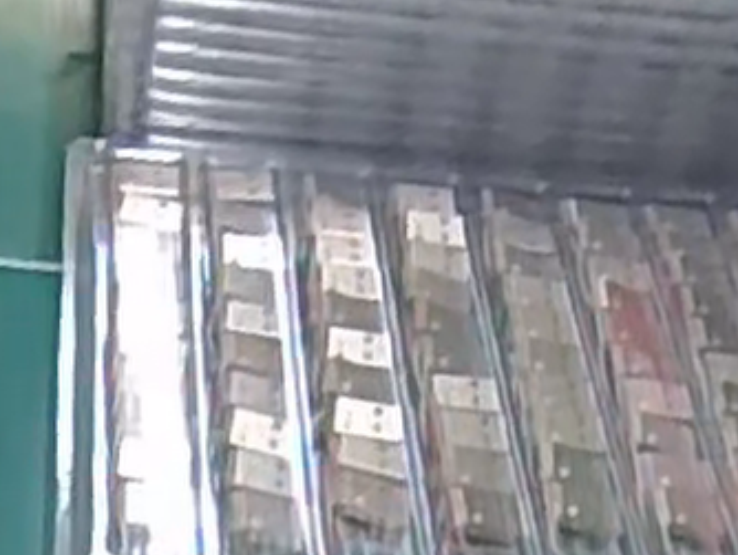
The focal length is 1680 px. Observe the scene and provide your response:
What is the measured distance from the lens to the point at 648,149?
1.814 ft

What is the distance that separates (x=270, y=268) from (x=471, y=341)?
0.06 meters

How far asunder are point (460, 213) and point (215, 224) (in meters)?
0.08

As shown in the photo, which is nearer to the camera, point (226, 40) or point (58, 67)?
point (226, 40)

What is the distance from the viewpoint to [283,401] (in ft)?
1.47

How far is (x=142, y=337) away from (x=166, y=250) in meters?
0.03

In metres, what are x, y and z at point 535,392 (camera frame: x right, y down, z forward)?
(0.046, 0.032, 0.470)

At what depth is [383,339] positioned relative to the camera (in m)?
0.47

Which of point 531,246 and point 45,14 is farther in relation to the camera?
point 45,14

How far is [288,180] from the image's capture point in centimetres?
50.1

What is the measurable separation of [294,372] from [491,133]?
12.5 centimetres

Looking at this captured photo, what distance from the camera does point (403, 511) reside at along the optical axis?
0.44 meters

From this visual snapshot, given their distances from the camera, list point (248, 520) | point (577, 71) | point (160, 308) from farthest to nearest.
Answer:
1. point (577, 71)
2. point (160, 308)
3. point (248, 520)

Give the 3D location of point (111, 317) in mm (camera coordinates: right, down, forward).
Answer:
(-71, 11, 468)

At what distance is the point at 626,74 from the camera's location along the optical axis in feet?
1.73

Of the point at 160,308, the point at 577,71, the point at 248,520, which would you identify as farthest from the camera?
the point at 577,71

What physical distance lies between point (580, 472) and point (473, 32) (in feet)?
0.46

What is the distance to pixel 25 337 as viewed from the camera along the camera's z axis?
0.48 meters

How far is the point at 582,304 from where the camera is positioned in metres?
0.50

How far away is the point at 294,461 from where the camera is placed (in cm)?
43.8

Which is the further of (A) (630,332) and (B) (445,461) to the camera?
(A) (630,332)

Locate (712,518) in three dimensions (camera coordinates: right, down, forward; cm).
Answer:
(9.1, 6.4, 45.1)

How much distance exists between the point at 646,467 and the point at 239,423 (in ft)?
0.36
